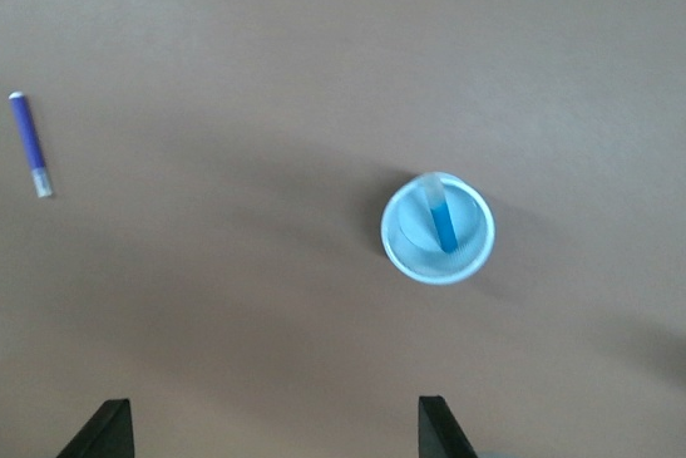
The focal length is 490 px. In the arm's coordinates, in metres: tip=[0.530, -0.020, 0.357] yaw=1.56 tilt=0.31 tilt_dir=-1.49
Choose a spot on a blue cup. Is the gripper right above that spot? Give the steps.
Blue cup: pixel (414, 251)
Spot straight below the gripper: (385, 254)
Error right in the picture ≈ 0.019 m
Error up in the picture ≈ -0.009 m
Picture right, in the arm's axes = (cos(yaw), sin(yaw)) = (cos(1.56), sin(1.56)) = (0.011, 1.000)
Picture up, in the arm's axes = (-sin(yaw), cos(yaw)) = (-1.000, 0.011)
Move = error right * picture right + error up * picture up = 0.019 * (0.011, 1.000) + (-0.009) * (-1.000, 0.011) = (0.009, 0.019) m
New position = tip + move = (0.530, -0.020) + (0.009, 0.019) = (0.539, -0.001) m
Length of the move = sqrt(0.009^2 + 0.019^2) = 0.021 m
Lined up (within 0.02 m)? 0.021 >= 0.02, so no
